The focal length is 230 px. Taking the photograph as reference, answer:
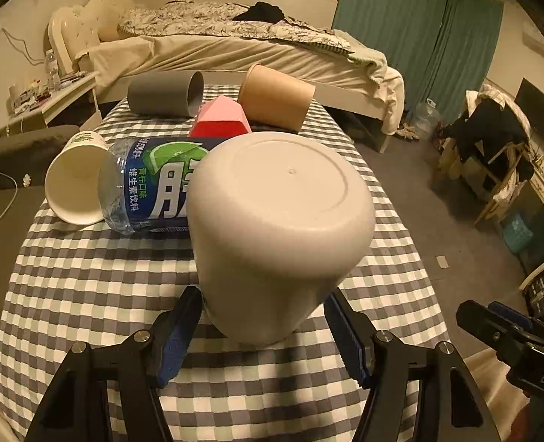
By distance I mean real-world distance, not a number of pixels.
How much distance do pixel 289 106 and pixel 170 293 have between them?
243mm

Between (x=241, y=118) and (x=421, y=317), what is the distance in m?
0.23

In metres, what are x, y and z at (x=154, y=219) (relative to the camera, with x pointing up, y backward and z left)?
(0.002, -0.128, 0.072)

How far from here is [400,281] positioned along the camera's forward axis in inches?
6.81

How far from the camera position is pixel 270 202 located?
63 millimetres

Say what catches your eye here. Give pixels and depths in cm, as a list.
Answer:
- white paper cup (74, 179): 12.8 cm
- blue drink bottle (147, 189): 12.0 cm
- plain white cup (278, 229): 5.9 cm
- bed (233, 50): 90.1 cm
- checked tablecloth (84, 293): 11.7 cm
- grey cup (164, 93): 24.6 cm

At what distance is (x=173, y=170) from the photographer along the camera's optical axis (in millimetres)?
122

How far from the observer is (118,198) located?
0.382ft

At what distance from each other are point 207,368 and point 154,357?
61mm

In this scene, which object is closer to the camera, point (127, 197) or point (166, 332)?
point (166, 332)

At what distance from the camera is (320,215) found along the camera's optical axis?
0.06 metres

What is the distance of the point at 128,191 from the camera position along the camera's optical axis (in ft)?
0.38

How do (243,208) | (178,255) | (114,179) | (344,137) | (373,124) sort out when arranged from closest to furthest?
(243,208) < (114,179) < (178,255) < (344,137) < (373,124)

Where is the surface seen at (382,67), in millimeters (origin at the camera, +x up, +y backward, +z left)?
(887, -993, -642)

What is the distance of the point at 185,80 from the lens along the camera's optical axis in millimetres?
243

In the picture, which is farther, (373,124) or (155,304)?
(373,124)

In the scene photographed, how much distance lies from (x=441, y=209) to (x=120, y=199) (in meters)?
1.62

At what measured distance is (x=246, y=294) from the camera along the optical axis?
2.81 inches
